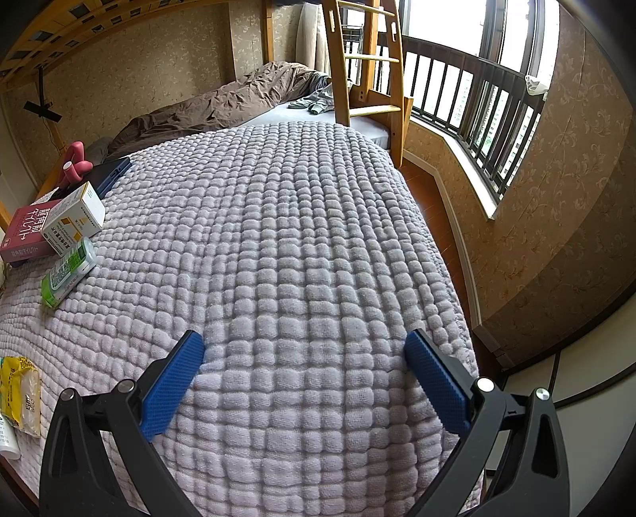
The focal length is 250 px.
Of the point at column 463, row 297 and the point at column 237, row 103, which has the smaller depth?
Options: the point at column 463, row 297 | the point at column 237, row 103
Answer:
the point at column 463, row 297
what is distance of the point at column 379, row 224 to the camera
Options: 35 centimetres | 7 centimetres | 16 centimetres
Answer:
16 centimetres
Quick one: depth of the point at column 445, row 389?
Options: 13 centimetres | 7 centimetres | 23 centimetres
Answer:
7 centimetres
